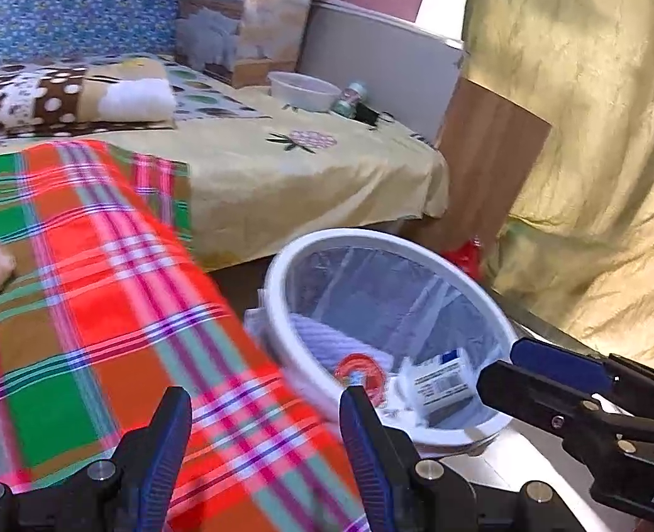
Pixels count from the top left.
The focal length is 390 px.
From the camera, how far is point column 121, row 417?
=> Approximately 16.3 centimeters
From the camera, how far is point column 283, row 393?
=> Approximately 20.9 centimeters
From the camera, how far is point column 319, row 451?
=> Approximately 18.6 centimeters
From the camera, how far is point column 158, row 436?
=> Approximately 8.0 centimeters
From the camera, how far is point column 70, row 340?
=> Approximately 18.3 centimeters
